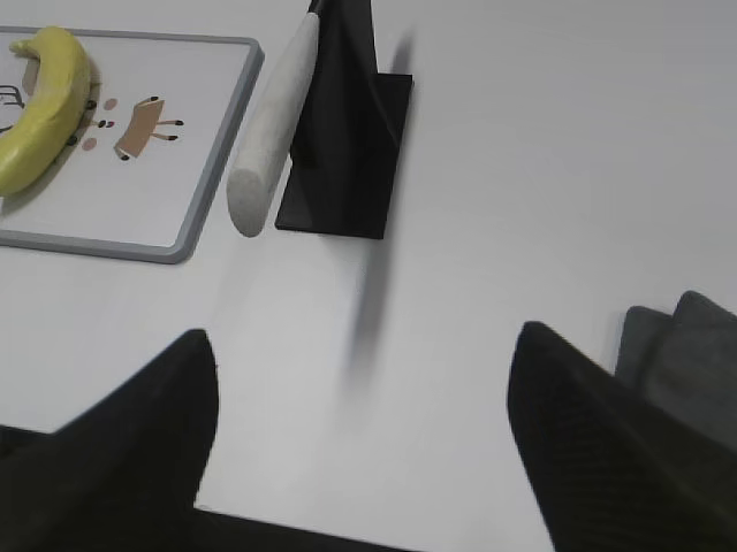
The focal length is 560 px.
What's the camera depth reading for point (174, 336), in millimetres?
=> 364 mm.
How far does point (91, 446) lie from the point of view of this shot, in millimetres?
=> 76 mm.
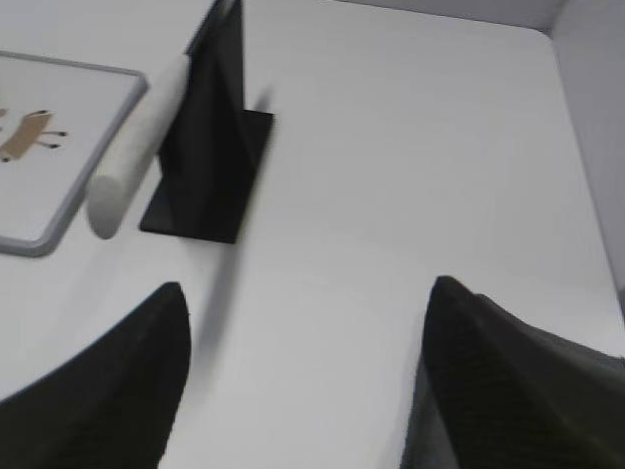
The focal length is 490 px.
What's the camera depth reading for point (369, 326), in millimetres?
=> 353 mm.
How far does point (221, 130) lie from the point of view of this shot, in millimetres?
=> 386 mm.
